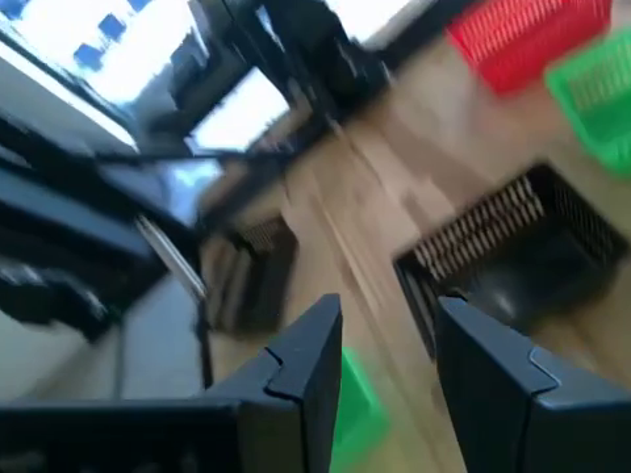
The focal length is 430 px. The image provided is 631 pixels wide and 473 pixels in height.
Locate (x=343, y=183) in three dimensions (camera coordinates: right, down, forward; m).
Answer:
(0.040, -0.072, 0.579)

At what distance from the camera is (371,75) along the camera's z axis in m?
0.630

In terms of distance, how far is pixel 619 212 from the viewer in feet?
1.065

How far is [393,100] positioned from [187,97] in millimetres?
581

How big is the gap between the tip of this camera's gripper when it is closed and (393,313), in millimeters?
319

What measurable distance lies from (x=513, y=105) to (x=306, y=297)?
31.9 cm

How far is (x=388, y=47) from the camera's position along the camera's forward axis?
0.650m

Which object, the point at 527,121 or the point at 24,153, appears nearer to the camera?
the point at 527,121

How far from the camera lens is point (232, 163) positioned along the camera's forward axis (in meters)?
0.664

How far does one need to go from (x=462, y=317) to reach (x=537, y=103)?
0.434 metres

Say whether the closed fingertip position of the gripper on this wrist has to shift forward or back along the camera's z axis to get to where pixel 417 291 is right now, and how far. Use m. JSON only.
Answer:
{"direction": "forward", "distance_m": 0.261}

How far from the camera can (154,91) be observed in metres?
1.159

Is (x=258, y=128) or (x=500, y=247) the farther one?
(x=258, y=128)

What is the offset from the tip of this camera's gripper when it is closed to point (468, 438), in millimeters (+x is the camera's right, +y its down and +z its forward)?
(11, 20, -27)

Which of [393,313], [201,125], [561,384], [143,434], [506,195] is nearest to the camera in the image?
[143,434]

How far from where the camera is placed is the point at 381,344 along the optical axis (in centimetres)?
40.7

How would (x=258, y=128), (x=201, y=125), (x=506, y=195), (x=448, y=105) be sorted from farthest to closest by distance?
(x=201, y=125) → (x=258, y=128) → (x=448, y=105) → (x=506, y=195)

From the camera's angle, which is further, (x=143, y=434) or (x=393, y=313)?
(x=393, y=313)

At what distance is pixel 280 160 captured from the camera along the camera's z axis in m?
0.682

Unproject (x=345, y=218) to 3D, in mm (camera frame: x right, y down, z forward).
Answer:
(39, -22, 539)

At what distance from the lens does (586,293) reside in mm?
295

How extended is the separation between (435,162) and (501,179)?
92 mm

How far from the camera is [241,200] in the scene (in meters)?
0.712

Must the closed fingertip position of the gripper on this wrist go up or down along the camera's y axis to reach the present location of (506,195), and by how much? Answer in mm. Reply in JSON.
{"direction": "up", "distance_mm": 54}

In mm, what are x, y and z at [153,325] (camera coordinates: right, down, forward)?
(-268, 148, 730)

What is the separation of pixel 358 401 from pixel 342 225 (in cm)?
22.4

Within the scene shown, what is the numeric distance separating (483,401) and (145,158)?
0.634 metres
